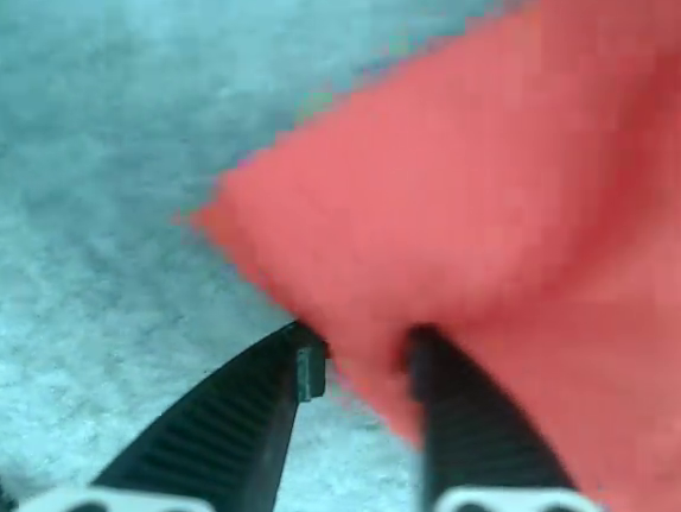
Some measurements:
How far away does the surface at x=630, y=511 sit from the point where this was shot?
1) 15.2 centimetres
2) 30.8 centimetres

1)

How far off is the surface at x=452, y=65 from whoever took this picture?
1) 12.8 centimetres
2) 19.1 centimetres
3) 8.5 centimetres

3)

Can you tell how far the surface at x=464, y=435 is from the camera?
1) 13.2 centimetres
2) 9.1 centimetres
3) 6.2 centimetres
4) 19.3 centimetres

2)

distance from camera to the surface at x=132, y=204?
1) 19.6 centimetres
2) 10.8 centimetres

2)

